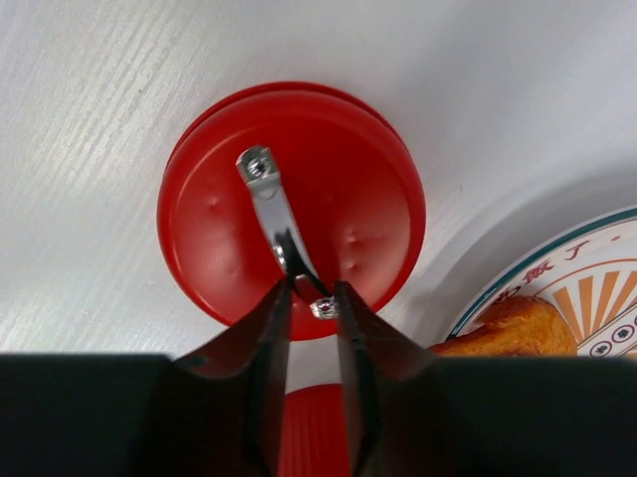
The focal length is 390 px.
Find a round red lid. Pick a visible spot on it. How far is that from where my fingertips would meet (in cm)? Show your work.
Where the fingertips would meet: at (315, 292), depth ≈ 14.9 cm
Round red lid: at (350, 181), depth ≈ 13.4 cm
Forward = object depth - fingertip depth = 13.4 - 14.9 = -1.5 cm
Right of the fingertips ≈ 1.2 cm
Down from the fingertips ≈ -4.0 cm
Straight-line distance = √(forward² + right² + down²) = √((-1.5)² + 1.2² + (-4.0)²) = 4.4 cm
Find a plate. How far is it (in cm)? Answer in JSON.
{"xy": [582, 270], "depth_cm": 18.8}
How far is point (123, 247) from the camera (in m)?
0.167
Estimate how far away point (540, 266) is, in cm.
17.5
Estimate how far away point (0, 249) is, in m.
0.162
